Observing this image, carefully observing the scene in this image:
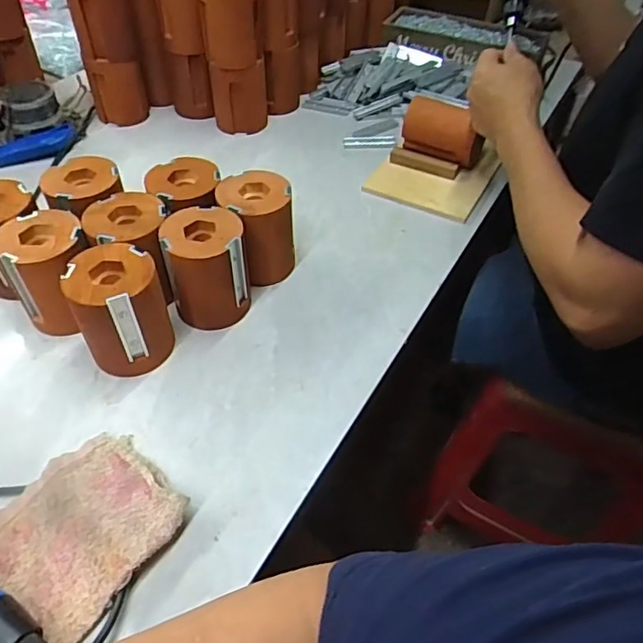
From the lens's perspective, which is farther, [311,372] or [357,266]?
[357,266]

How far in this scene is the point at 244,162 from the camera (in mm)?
774

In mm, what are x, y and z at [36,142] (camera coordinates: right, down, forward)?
(-396, -249, 758)

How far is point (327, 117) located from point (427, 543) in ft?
2.801

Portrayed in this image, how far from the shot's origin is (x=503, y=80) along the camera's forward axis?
586 mm

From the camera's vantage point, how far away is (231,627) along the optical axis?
0.275m

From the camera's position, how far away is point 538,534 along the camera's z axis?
977 mm

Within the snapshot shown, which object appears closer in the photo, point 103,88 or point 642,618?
point 642,618

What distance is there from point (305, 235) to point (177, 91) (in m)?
0.364

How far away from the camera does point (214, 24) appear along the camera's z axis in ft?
2.362

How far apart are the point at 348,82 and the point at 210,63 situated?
0.768 ft

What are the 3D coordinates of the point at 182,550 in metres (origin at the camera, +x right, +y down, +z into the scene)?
(-0.106, 0.174, 0.413)

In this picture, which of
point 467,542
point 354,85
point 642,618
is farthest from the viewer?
point 467,542

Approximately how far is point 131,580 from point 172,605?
0.034m

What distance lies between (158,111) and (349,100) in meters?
0.304

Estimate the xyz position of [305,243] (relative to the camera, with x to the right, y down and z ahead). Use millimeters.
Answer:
(-19, -94, 656)

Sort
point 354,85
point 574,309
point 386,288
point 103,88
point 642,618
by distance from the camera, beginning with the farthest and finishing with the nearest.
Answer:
1. point 354,85
2. point 103,88
3. point 386,288
4. point 574,309
5. point 642,618

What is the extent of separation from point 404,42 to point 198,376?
2.448 feet

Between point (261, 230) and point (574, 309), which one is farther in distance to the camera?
point (261, 230)

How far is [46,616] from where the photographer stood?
378 millimetres

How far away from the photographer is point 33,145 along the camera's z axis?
2.479 ft

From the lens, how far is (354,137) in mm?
803

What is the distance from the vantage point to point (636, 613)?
0.533 ft
